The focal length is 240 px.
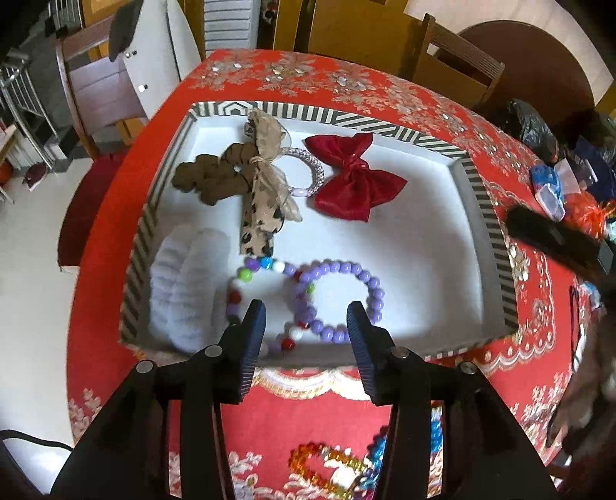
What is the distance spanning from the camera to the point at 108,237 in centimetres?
16.3

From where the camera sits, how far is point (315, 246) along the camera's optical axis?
188 millimetres

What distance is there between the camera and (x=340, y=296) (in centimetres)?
17.6

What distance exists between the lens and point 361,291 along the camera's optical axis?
18.0cm

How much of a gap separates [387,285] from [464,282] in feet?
0.318

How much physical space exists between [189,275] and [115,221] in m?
0.126

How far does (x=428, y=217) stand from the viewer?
0.727 feet

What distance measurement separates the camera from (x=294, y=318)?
0.540 ft

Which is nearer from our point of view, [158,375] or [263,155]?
[158,375]

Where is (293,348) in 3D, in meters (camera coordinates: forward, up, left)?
(0.153, -0.066, 0.008)

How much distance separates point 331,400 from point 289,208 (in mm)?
145

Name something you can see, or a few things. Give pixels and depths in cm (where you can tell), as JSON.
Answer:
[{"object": "multicolour bead bracelet", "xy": [246, 277]}, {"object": "clear beaded band", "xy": [308, 173]}, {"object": "leopard-print bow", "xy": [261, 196], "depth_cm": 16.1}, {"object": "brown scrunchie", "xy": [210, 178], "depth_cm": 17.6}, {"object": "orange bead bracelet", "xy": [319, 457]}, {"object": "white fluffy scrunchie", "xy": [184, 292], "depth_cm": 12.2}]

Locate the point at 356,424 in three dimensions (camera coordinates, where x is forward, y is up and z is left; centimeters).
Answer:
(14.2, -13.2, -3.9)

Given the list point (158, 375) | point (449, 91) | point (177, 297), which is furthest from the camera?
point (449, 91)

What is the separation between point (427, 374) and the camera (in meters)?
0.064

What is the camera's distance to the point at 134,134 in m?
0.875

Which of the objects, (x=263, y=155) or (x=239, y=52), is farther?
(x=239, y=52)

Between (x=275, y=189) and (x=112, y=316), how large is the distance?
6.62 inches
